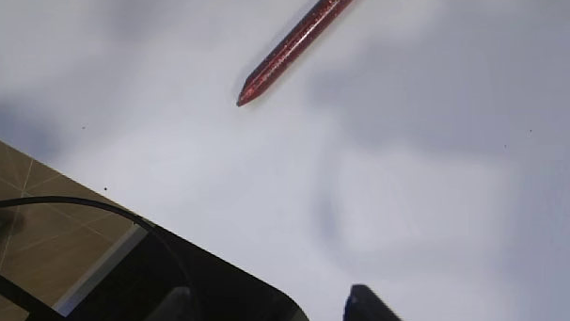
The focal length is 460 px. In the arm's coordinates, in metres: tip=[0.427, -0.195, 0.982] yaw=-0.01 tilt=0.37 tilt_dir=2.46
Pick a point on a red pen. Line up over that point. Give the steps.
Red pen: at (297, 41)
Going straight down, the gripper lands at: (346, 185)
Offset right in the image ≈ -0.033 m
Offset up in the image ≈ 0.090 m
Image right, in the arm's axes = (cos(yaw), sin(yaw)) = (cos(-0.01), sin(-0.01)) = (1.000, -0.010)
Image up, in the arm's axes = (-sin(yaw), cos(yaw)) = (0.010, 1.000)
Move = offset right · image right + offset up · image up = -0.033 · (1.000, -0.010) + 0.090 · (0.010, 1.000) = (-0.032, 0.090) m
Target = tip + move = (0.427, -0.195) + (-0.032, 0.090) = (0.395, -0.105) m
Distance to move = √((-0.032)² + 0.090²) = 0.096 m
Lined up already (within 0.02 m)? 0.096 ≥ 0.02, so no
